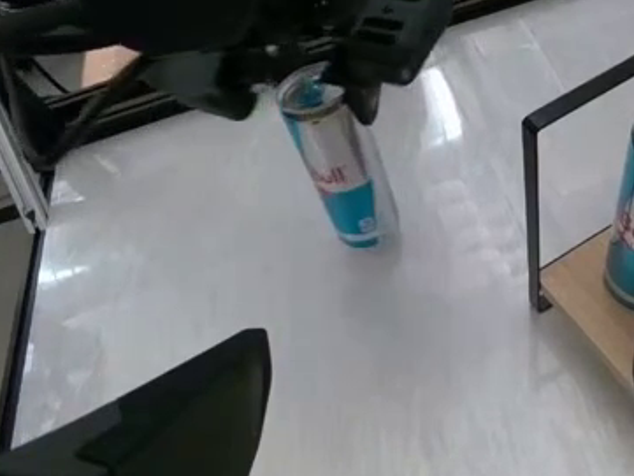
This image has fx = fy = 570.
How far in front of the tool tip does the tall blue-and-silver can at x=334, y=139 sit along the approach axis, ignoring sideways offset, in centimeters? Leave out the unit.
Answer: 27.2
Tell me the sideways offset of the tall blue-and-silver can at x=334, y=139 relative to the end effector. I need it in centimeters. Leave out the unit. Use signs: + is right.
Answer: -5.1
